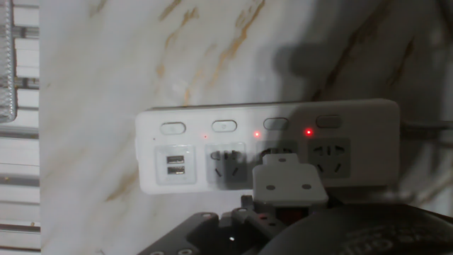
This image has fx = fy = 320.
What width must the gripper clear to close on the socket at pixel (329, 149)? Answer: roughly 34 mm
What's the z-distance of the socket at pixel (329, 149) from the camera? Answer: roughly 260 mm
